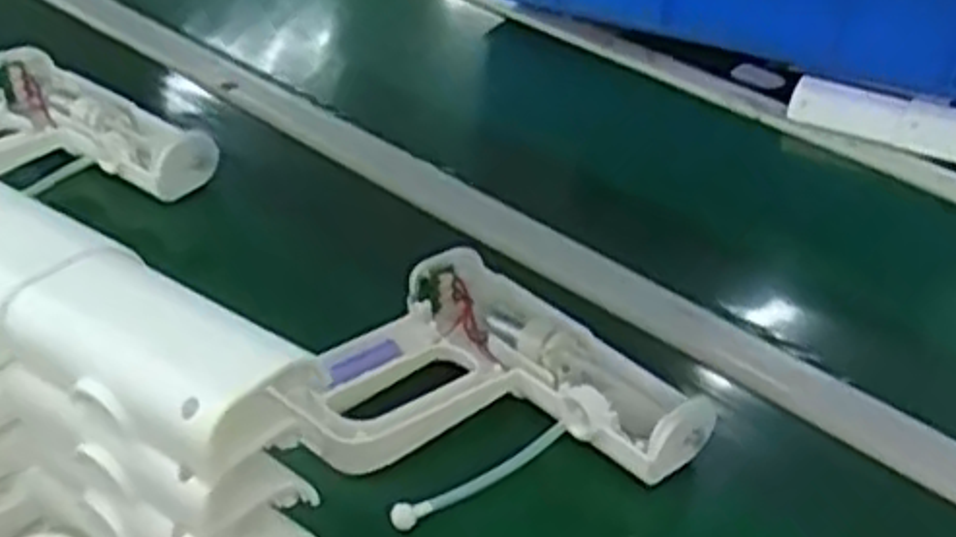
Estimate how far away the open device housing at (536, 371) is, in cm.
64.9
